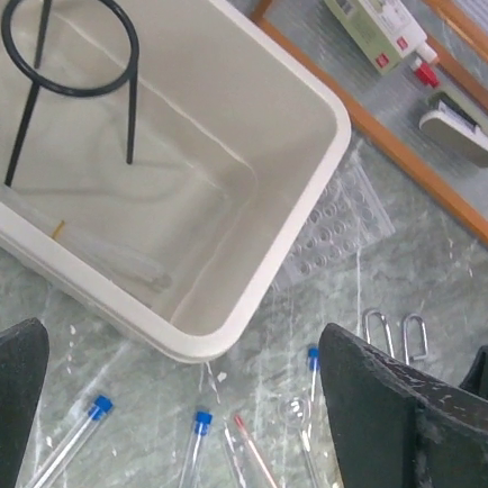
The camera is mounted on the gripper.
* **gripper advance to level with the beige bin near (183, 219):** 8.9 in
